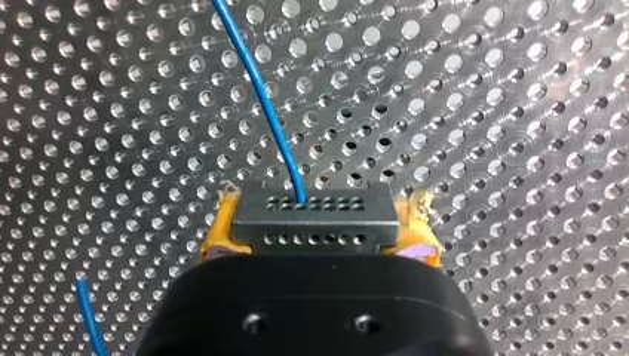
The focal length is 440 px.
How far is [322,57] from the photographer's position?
0.243 meters

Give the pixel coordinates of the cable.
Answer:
(260,89)

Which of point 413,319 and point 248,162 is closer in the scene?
point 413,319

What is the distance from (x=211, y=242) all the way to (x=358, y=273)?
5.0 cm

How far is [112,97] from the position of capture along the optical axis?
275 millimetres

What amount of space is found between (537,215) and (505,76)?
8.5cm

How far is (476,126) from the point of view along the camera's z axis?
24.3cm

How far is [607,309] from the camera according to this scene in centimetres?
27.5

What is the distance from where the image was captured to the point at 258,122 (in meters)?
0.265

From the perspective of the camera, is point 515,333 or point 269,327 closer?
point 269,327

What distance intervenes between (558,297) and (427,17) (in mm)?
189

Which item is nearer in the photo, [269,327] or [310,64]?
[269,327]

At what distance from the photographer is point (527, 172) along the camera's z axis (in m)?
0.249

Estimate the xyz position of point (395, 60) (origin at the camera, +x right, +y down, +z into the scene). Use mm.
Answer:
(44, -66, 236)

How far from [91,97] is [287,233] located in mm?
219

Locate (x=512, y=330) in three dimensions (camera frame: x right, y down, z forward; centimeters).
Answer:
(13.1, 9.6, 29.3)

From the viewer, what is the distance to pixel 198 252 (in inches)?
12.37

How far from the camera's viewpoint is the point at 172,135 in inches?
10.97
